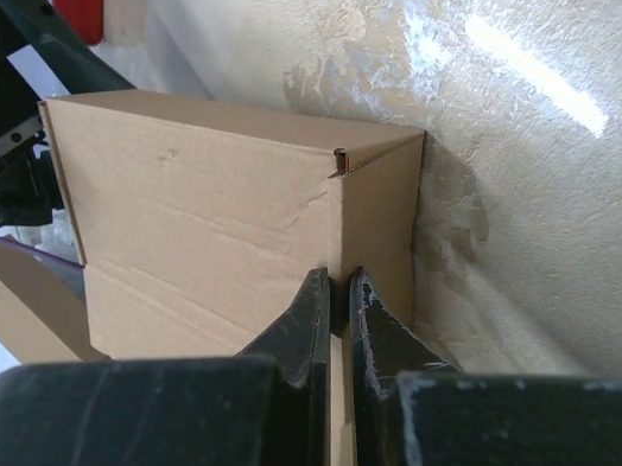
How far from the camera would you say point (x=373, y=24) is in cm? 16.7 cm
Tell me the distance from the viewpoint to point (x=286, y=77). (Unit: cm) 22.2 cm
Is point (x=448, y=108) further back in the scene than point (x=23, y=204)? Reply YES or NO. NO
